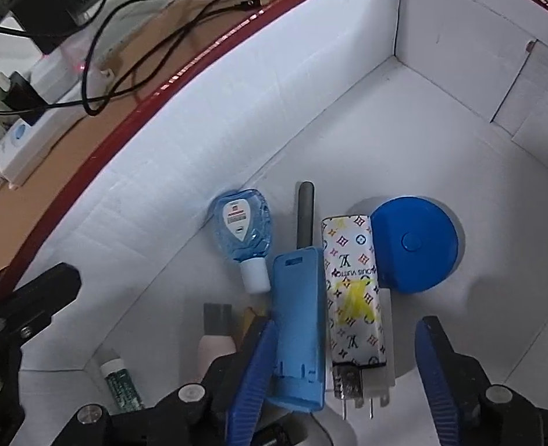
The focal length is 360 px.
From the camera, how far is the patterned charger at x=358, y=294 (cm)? 14.8 cm
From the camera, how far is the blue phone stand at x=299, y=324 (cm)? 16.4 cm
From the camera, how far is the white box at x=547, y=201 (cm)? 16.9 cm
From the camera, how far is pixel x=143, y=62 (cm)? 28.0 cm
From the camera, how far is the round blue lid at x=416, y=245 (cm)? 16.8 cm
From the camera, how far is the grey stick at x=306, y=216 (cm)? 19.6 cm
